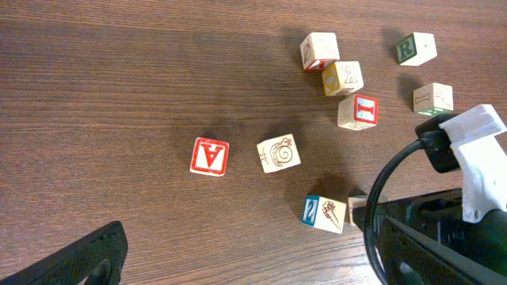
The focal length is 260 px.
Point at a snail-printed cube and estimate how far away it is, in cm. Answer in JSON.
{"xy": [277, 150], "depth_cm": 24.4}
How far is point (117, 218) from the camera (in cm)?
22.9
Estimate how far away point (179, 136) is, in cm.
25.3
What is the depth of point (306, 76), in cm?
30.0
